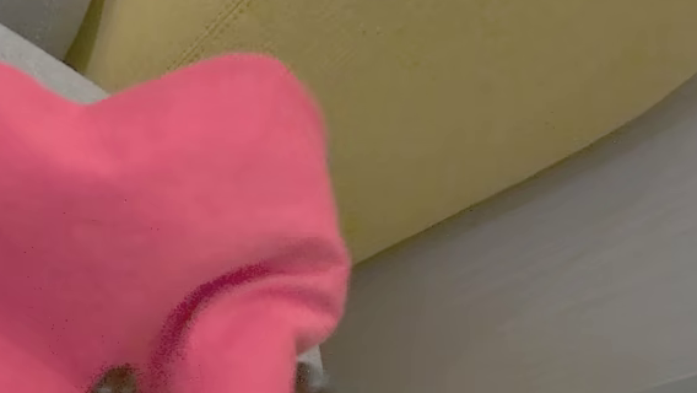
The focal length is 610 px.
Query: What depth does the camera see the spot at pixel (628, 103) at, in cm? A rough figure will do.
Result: 49 cm
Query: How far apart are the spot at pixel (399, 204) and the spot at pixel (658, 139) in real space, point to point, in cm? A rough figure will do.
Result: 18 cm
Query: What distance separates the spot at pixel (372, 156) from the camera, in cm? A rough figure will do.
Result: 48 cm
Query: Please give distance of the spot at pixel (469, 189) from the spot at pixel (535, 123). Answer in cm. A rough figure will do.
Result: 7 cm
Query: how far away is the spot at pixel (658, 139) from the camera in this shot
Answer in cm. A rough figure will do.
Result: 51 cm
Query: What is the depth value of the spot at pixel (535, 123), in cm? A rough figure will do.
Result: 49 cm
